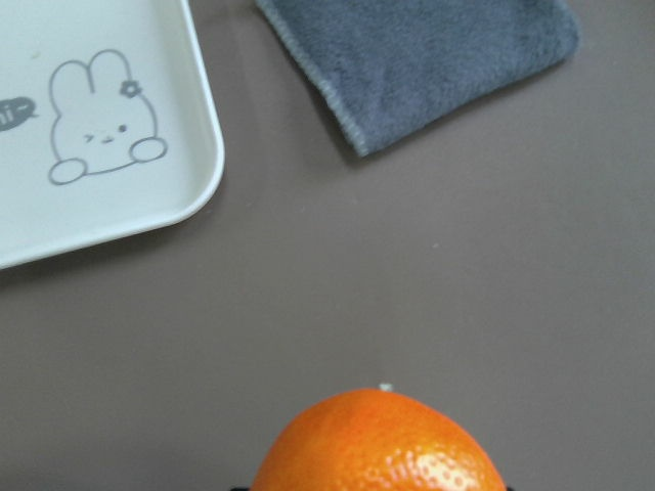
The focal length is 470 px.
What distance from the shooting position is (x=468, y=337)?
223mm

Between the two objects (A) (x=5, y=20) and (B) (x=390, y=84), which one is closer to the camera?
(B) (x=390, y=84)

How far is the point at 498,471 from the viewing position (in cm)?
21.5

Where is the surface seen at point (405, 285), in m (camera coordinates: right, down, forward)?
(0.037, 0.020, 0.227)

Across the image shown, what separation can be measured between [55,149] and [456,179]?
20.2 cm

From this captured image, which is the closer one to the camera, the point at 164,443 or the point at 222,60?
the point at 164,443

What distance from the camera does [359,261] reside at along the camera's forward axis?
22.9cm

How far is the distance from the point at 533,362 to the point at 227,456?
0.149m

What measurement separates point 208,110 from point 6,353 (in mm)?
154

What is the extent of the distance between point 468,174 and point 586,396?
11.7 centimetres

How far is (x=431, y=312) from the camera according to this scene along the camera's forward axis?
225 millimetres

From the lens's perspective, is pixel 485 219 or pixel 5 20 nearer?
pixel 485 219

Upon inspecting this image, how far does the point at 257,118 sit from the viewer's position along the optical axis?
0.786ft

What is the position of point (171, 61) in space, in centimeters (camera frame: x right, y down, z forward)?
(-8.0, -9.3, 24.2)

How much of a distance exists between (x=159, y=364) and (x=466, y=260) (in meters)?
0.156

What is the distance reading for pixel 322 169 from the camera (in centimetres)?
23.5

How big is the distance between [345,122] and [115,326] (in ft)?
0.489

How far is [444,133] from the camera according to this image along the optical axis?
0.772 feet

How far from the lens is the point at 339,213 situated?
0.232 m

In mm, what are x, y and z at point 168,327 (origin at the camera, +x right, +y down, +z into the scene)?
(-78, 41, 229)

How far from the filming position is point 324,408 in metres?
0.137
